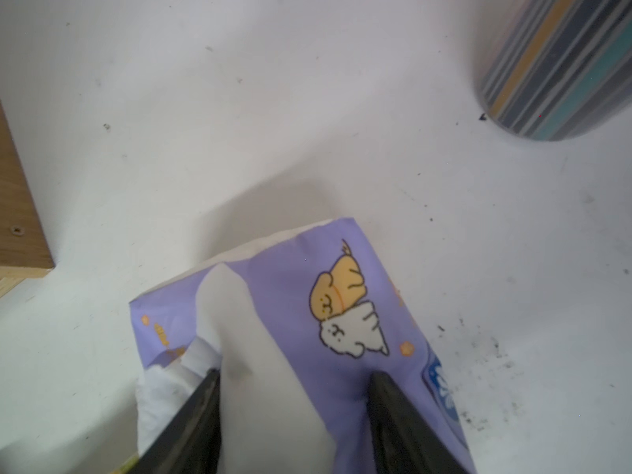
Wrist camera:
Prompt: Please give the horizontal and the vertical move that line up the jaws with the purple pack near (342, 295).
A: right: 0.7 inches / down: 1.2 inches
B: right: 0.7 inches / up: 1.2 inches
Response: B

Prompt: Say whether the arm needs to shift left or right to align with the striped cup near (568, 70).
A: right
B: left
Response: A

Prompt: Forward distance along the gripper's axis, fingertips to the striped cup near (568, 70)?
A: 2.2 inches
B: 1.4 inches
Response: A

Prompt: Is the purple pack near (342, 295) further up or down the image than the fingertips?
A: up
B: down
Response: A

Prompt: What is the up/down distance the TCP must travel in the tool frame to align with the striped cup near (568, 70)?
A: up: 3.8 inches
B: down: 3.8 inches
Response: A

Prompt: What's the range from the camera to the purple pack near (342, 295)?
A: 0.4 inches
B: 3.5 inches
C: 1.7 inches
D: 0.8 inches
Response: B

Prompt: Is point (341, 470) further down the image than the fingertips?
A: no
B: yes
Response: B

